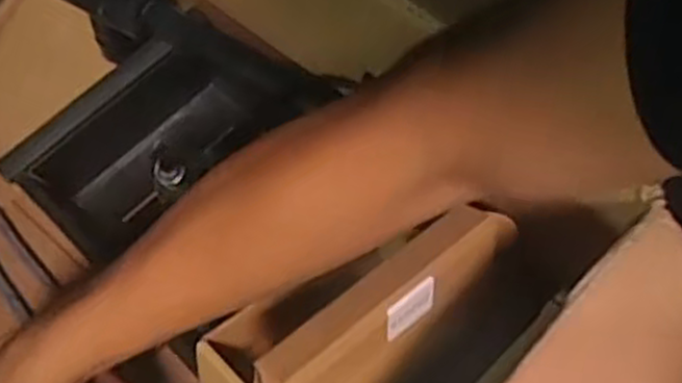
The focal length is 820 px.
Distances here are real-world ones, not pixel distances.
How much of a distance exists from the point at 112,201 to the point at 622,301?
45.6 cm

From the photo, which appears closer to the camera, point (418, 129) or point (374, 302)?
point (418, 129)

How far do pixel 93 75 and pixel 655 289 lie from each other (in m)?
0.531

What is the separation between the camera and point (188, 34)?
67.5 cm

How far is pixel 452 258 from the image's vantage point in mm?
510

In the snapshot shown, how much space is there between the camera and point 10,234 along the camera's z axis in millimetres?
703

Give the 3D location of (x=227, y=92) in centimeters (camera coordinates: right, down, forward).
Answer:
(-9.5, -8.4, 71.5)

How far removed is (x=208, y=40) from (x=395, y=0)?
235 mm

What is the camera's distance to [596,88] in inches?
10.38

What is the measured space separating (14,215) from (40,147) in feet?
0.256

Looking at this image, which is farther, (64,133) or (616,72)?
(64,133)

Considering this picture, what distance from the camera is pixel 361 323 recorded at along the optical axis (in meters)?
0.468

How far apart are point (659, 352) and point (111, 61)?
0.532 meters

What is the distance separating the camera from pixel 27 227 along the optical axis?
0.706 metres

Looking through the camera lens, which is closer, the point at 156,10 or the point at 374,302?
the point at 374,302

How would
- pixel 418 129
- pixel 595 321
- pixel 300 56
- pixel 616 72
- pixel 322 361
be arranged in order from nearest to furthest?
pixel 616 72
pixel 418 129
pixel 595 321
pixel 322 361
pixel 300 56

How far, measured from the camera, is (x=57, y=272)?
69.0 cm

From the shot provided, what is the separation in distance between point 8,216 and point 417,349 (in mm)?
381

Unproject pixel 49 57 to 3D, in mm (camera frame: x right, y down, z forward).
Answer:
(-255, -117, 758)

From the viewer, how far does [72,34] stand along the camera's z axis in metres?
0.755

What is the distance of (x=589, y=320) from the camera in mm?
392

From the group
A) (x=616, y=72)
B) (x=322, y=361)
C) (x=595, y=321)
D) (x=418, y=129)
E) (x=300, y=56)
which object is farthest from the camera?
(x=300, y=56)

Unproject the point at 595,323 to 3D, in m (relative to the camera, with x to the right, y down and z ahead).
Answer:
(0.127, 0.066, 0.394)
